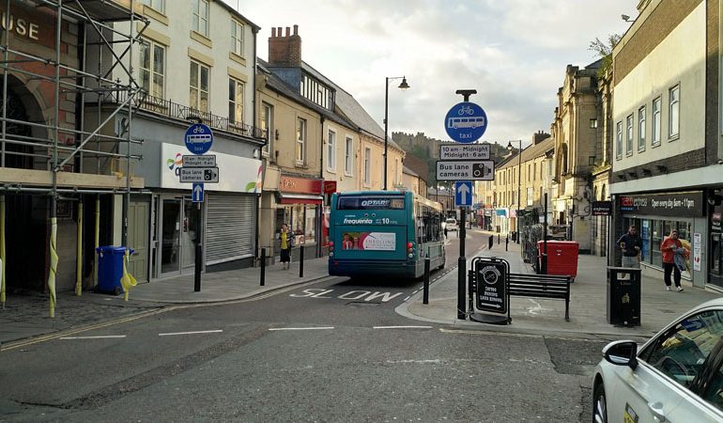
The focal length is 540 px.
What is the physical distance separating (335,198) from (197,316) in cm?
695

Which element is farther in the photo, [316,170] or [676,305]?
[316,170]

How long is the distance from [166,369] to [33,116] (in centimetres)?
809

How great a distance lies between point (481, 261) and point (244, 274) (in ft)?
32.2

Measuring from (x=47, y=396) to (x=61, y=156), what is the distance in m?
8.20

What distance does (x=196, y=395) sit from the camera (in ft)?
18.6

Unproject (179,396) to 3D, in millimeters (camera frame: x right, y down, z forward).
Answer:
(-1879, 1908, 5629)

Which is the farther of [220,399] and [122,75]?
[122,75]

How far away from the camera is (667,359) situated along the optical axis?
10.9 ft

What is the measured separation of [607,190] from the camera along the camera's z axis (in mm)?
32500

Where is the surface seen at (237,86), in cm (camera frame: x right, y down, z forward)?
(-449, -449, 1962)

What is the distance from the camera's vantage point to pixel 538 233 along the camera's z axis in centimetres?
2211

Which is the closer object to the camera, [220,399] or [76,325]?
[220,399]

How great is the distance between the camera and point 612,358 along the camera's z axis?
3656 mm

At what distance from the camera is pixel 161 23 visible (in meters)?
15.1

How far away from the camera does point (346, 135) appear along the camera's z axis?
105 feet

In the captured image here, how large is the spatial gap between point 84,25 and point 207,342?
29.2 feet

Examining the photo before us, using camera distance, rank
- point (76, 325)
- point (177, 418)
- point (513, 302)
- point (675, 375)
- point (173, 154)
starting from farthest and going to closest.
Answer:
point (173, 154) > point (513, 302) > point (76, 325) > point (177, 418) > point (675, 375)

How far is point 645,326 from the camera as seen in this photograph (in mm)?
9727

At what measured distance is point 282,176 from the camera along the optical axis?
22906 mm

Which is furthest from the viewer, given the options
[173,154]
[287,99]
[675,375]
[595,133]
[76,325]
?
[595,133]

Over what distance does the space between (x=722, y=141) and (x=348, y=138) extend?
844 inches

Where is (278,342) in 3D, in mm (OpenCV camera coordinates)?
(-1234, 1946, 8086)
